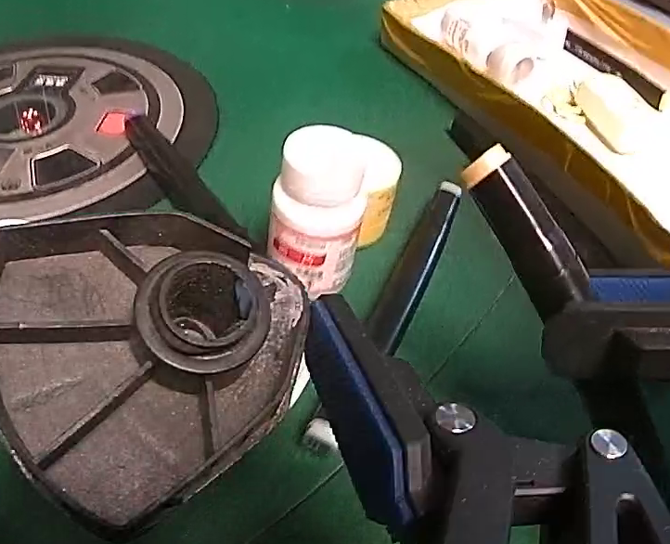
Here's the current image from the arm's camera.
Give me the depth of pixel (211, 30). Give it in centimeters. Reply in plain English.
The z-distance from the camera to pixel (211, 30) is 39.4 centimeters.
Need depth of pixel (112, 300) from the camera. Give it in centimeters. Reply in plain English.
In camera coordinates, pixel (112, 300) has a depth of 9.9 centimeters.
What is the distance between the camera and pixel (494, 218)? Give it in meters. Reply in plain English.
The estimated depth of pixel (494, 218) from the camera is 0.144 meters.
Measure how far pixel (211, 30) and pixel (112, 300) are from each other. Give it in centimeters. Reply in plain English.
From pixel (211, 30) to pixel (112, 300) it is 35.2 centimeters.
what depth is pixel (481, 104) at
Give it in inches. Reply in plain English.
Pixel (481, 104) is at a depth of 12.7 inches.
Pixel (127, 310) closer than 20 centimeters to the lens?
Yes.
